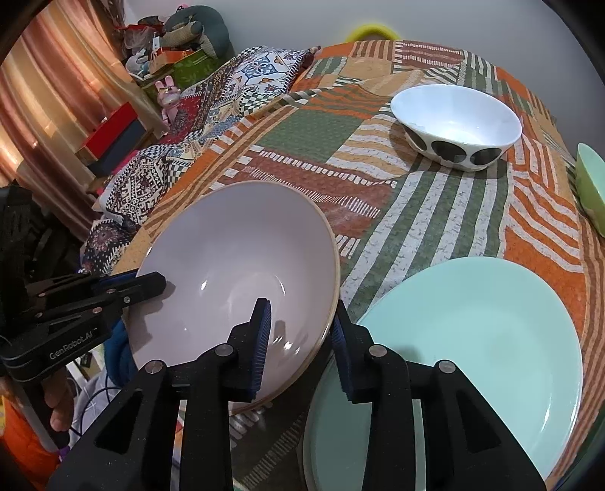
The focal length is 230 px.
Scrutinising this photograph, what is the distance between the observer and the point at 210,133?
0.499 meters

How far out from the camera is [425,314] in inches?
4.43

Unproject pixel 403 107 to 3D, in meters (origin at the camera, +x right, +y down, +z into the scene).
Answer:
(0.114, -0.152, 0.195)

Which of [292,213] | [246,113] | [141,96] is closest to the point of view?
[292,213]

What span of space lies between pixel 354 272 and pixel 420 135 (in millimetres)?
133

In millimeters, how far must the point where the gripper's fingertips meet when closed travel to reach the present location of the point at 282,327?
20

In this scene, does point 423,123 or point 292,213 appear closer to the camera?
point 292,213

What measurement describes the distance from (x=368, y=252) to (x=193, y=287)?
0.136 meters

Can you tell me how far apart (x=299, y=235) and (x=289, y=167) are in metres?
0.122

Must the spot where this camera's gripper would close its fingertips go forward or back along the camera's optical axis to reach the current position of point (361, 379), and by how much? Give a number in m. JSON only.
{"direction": "back", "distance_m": 0.064}

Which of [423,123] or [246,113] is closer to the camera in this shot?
[423,123]

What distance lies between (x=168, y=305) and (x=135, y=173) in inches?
24.00

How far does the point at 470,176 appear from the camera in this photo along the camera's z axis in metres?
0.156

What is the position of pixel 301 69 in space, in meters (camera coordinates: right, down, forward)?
(0.015, -0.502, 0.502)

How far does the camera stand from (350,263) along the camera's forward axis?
0.519ft

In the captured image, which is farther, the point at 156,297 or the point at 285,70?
the point at 285,70

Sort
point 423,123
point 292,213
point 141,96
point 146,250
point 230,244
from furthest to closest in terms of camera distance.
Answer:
point 141,96 → point 146,250 → point 423,123 → point 230,244 → point 292,213

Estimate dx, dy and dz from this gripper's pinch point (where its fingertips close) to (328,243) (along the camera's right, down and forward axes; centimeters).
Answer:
(1.6, -4.1, -0.5)

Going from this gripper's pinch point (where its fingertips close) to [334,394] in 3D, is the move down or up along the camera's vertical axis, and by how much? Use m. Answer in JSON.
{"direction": "down", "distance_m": 0.033}

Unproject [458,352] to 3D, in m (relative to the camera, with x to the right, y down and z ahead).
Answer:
(0.092, 0.058, 0.100)

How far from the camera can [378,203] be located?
0.177 metres

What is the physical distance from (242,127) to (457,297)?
41.0 centimetres

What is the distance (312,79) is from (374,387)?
0.579 meters

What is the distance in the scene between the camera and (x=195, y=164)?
14.93 inches

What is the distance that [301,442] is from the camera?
0.099m

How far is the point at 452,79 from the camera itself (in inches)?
12.29

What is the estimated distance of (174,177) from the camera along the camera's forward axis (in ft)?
1.577
